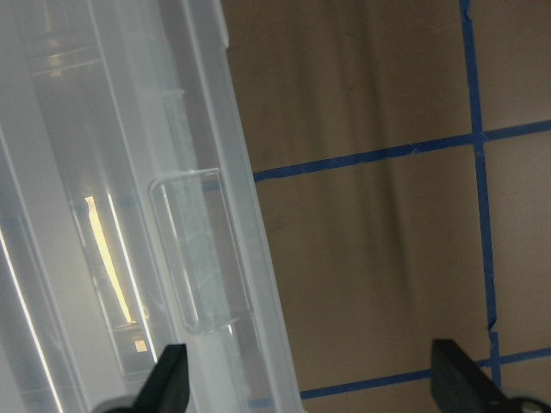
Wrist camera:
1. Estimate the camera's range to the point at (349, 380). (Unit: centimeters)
43.1 centimeters.
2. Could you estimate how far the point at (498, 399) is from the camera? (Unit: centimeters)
Roughly 10.9 centimeters from the viewpoint.
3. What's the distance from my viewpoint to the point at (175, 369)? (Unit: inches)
It's 5.1 inches away.
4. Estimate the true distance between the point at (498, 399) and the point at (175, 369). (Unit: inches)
I get 3.8 inches.
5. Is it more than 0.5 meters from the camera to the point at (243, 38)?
nope
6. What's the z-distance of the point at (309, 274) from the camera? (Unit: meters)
I'd estimate 0.407 meters.
